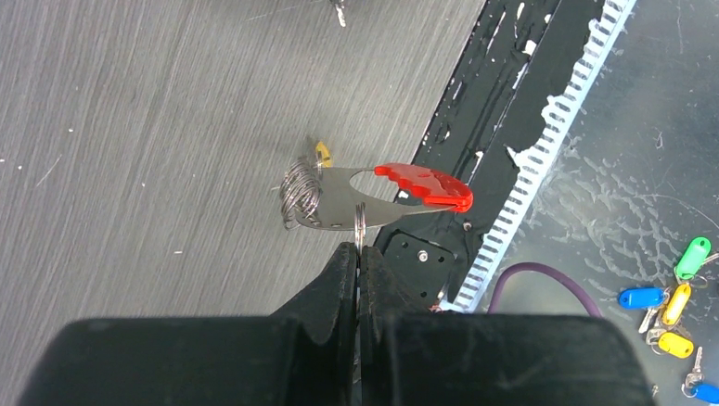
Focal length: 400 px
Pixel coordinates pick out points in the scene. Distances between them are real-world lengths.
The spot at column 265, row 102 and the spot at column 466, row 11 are 0.195m apart.
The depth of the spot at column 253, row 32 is 0.340m.
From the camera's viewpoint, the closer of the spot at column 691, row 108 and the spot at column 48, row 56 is the spot at column 48, row 56.
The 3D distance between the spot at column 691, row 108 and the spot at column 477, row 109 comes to 0.219m.
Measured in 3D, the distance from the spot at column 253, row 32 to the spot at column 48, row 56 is 0.169m.
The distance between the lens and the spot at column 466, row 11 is 0.352m.
